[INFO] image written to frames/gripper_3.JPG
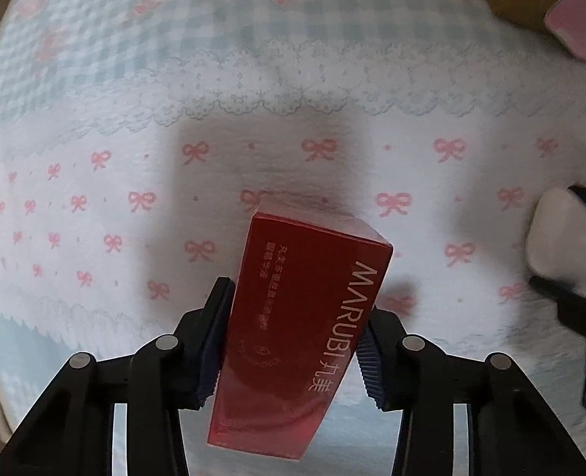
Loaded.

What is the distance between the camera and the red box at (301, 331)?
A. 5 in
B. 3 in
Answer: B
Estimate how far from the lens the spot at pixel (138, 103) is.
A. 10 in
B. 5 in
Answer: B
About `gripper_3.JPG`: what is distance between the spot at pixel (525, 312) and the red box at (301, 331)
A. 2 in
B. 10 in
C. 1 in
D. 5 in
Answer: D
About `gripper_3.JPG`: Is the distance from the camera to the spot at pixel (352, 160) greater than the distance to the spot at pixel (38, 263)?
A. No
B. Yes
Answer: A
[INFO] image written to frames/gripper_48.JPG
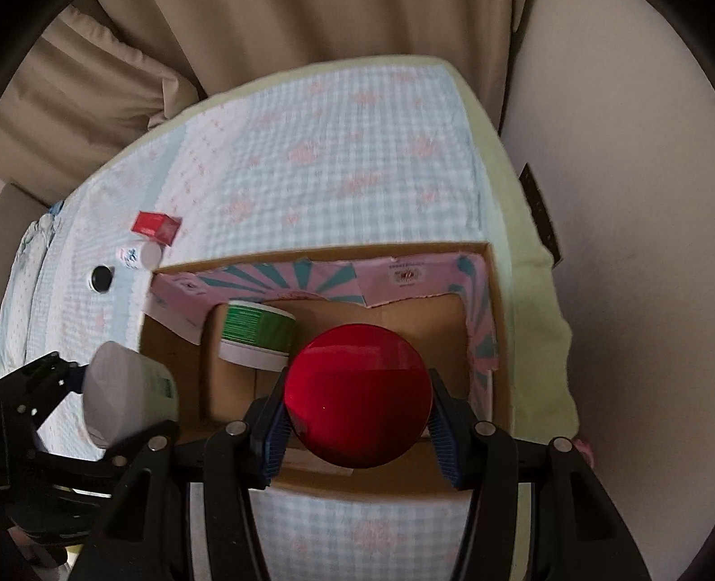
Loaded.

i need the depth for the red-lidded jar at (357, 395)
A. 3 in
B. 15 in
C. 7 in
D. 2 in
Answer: A
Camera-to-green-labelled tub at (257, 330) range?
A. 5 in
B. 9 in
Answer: B
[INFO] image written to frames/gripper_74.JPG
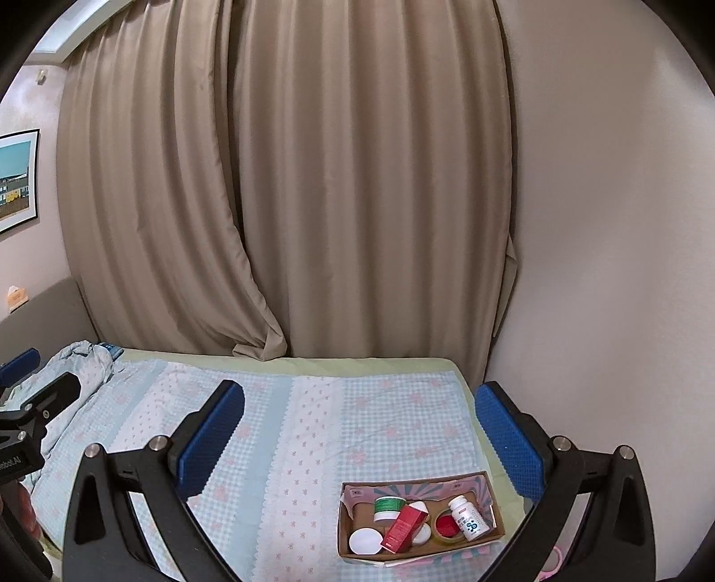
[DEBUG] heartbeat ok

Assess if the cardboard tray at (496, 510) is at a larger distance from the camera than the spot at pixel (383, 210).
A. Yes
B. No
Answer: B
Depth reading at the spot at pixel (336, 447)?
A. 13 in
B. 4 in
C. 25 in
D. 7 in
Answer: C
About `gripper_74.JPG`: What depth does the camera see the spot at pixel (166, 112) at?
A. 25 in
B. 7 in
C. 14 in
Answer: A
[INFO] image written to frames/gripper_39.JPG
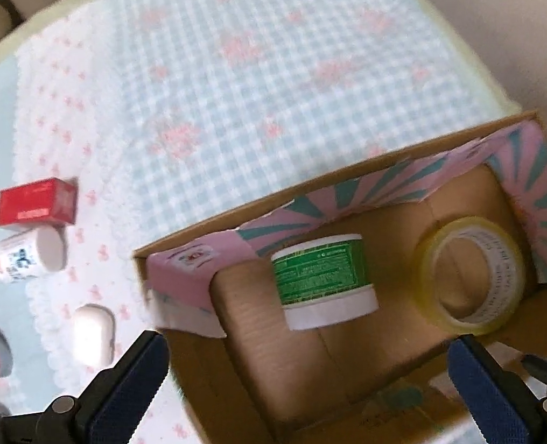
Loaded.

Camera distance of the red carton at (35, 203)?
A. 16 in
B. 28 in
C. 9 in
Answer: C
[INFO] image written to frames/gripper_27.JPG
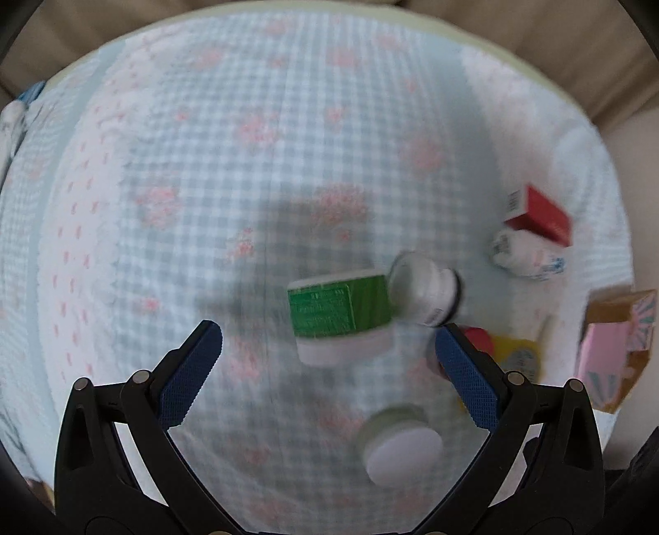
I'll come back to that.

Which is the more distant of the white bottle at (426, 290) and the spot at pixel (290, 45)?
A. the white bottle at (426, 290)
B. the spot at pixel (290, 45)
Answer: B
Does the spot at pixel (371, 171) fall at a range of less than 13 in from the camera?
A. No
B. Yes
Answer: B
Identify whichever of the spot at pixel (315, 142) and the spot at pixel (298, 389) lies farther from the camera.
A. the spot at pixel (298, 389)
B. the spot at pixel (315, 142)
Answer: B
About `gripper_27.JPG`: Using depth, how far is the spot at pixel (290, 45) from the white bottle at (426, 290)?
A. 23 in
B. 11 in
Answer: B
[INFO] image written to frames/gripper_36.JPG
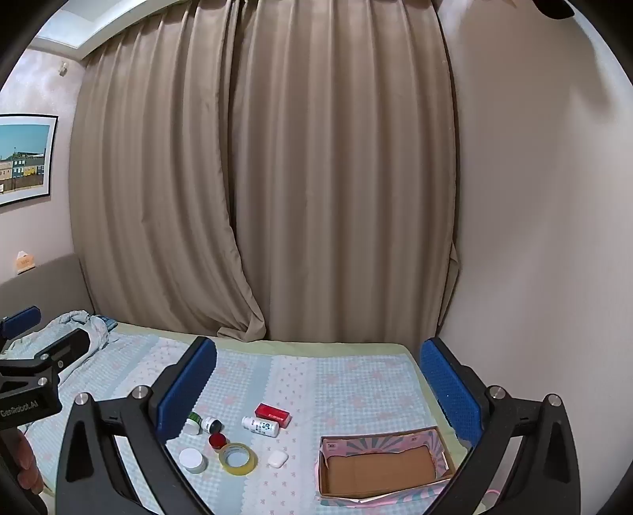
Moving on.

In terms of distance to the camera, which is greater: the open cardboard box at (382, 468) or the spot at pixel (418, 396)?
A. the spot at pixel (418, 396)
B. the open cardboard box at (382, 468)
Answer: A
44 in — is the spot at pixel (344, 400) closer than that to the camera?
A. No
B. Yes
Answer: B
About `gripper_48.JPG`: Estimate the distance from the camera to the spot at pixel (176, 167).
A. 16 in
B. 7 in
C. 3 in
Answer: A
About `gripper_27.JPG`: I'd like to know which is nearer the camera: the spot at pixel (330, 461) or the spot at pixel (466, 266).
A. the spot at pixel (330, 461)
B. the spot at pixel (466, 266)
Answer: A
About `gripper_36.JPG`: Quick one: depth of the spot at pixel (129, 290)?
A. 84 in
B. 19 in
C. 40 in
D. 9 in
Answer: C
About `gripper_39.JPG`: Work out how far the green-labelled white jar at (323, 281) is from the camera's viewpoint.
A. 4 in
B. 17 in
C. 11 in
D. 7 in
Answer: D
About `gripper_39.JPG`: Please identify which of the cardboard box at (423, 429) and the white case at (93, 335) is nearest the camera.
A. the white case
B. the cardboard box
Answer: B
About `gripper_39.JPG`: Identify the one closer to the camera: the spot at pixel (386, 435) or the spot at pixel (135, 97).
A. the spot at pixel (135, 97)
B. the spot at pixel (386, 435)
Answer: B
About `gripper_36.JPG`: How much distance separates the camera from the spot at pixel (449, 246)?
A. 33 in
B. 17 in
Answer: A
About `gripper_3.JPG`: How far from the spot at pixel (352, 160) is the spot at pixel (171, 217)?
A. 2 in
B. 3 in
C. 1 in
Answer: B
